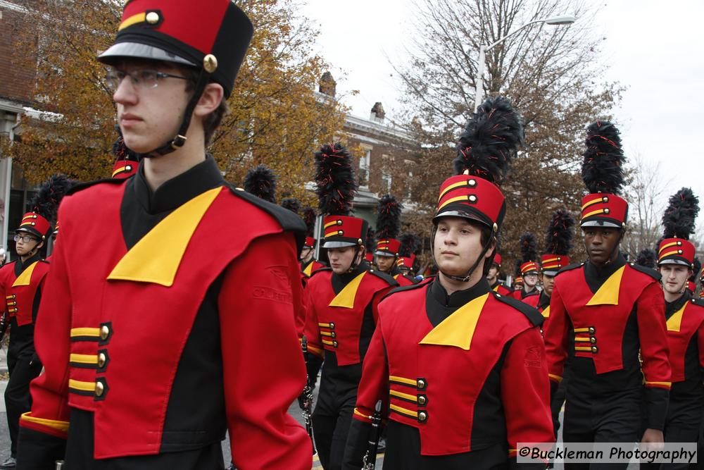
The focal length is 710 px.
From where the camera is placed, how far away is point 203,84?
2125 mm

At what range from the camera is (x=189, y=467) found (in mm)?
1967

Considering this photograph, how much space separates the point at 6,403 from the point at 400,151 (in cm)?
1962

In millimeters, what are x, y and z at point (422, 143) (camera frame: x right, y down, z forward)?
(2414, -3154, 24562)

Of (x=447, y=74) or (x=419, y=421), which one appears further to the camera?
(x=447, y=74)

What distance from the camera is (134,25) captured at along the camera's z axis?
2104 mm

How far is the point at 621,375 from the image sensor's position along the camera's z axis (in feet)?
18.5

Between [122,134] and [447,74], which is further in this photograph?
[447,74]

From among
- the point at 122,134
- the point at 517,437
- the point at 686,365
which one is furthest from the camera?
the point at 686,365

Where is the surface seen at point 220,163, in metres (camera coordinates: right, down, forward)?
(-3.03, -1.64, 16.42)

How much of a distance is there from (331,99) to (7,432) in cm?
1372

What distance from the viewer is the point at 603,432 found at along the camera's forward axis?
5.46 meters

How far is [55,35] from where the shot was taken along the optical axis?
15.2 m

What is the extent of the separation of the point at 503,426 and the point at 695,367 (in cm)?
457

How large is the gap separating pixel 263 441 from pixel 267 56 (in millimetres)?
15588

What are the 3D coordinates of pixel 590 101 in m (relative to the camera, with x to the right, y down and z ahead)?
(7.58, -4.26, 22.67)

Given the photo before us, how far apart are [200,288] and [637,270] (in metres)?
4.82

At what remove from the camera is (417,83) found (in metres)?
24.1

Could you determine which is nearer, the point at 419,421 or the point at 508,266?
the point at 419,421

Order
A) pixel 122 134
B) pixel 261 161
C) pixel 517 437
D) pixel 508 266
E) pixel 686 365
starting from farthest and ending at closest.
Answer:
pixel 508 266 → pixel 261 161 → pixel 686 365 → pixel 517 437 → pixel 122 134

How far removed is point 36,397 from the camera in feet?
7.23

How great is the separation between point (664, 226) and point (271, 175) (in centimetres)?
492

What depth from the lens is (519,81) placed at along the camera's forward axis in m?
22.7
